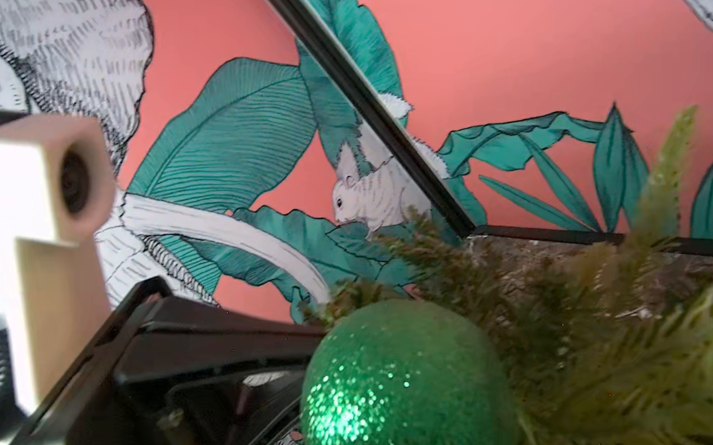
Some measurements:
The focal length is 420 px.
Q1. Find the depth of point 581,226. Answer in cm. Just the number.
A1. 68.8

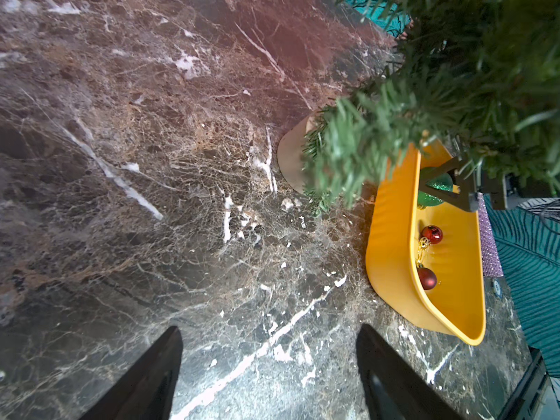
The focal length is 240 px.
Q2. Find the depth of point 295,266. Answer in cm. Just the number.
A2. 23.9

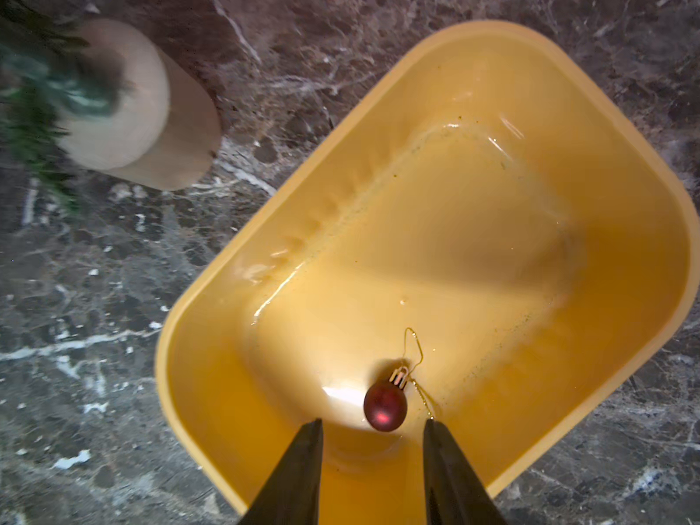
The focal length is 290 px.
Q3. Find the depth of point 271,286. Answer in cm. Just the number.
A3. 20.4

